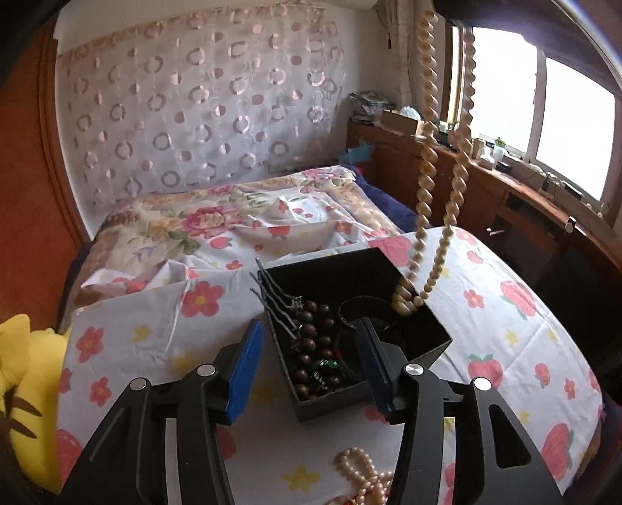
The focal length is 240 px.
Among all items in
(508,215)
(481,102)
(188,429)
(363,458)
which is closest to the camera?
(188,429)

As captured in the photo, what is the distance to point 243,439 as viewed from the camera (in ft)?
0.470

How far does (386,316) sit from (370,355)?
5.91 inches

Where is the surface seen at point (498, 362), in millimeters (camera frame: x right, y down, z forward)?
(205, 108, 185)

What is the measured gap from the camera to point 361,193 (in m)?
1.084

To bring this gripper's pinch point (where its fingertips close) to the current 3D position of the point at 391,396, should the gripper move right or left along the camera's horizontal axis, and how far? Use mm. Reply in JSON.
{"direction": "right", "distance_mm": 26}

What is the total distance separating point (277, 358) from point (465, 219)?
1374mm

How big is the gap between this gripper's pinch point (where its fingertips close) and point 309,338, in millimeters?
71

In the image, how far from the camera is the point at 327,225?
26.32 inches

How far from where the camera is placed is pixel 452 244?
0.350 metres

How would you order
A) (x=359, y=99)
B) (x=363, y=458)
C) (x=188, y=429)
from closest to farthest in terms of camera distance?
(x=188, y=429) < (x=363, y=458) < (x=359, y=99)

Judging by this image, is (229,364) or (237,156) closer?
(229,364)

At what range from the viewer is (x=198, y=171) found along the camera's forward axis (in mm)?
1616

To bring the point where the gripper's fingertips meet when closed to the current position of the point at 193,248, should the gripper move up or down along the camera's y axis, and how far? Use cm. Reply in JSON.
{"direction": "up", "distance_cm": 9.1}

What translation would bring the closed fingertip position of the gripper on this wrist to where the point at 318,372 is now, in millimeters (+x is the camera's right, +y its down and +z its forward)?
(6, 53, 50)

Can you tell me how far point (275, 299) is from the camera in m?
0.204

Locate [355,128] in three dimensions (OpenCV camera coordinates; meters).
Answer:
(0.387, -1.170, 1.802)

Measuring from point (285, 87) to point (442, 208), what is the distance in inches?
56.77

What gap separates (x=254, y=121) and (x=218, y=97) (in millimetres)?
356

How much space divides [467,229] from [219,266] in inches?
51.08

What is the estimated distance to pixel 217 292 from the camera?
0.854 ft

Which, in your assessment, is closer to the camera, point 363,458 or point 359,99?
point 363,458

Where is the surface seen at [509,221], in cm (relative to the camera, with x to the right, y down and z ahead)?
(102.1, -21.9, 89.5)

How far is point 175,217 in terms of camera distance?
35.58 inches

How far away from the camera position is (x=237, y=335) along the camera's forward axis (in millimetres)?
219

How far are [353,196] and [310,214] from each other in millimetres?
260
